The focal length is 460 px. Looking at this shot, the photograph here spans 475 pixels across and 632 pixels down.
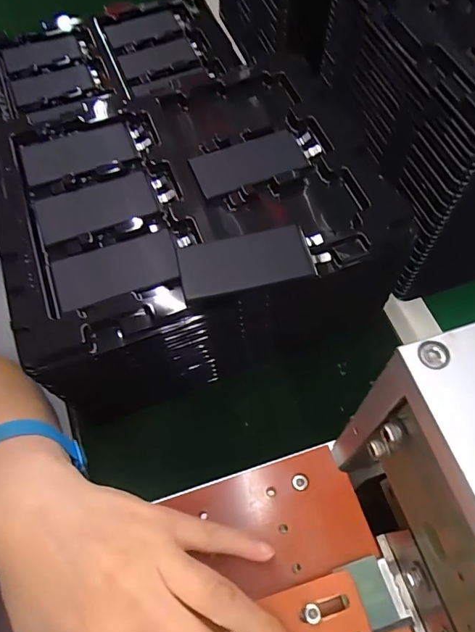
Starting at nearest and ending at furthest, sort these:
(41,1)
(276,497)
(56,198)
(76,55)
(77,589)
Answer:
(77,589)
(276,497)
(56,198)
(76,55)
(41,1)

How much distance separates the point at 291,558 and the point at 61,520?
0.388ft

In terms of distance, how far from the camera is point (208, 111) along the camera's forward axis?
1.328 ft

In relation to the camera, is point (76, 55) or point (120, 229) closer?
point (120, 229)

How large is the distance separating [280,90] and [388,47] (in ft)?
0.32

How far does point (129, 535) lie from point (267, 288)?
162mm

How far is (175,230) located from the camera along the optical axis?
1.065 ft

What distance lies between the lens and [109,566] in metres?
0.20

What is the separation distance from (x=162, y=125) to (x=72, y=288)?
17.0cm

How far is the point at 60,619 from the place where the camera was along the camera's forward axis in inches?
7.70

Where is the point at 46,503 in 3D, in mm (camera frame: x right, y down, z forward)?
(-95, 94, 226)

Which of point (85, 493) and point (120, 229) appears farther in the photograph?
point (120, 229)

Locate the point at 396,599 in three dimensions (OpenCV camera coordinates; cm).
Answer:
(7.8, 13.8, 21.3)

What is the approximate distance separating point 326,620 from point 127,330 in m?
0.20

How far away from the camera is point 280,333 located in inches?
13.59

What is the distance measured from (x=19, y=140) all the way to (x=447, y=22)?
1.122 feet

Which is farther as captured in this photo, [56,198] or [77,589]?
[56,198]

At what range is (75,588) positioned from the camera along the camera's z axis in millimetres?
198

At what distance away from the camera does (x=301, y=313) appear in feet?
1.08

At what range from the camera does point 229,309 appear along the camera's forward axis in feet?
0.99

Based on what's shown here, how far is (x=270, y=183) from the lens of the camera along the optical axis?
13.52 inches

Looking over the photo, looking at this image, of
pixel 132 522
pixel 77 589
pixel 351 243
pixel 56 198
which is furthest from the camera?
pixel 56 198

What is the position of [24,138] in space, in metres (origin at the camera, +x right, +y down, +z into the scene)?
(-0.168, -0.140, 0.373)
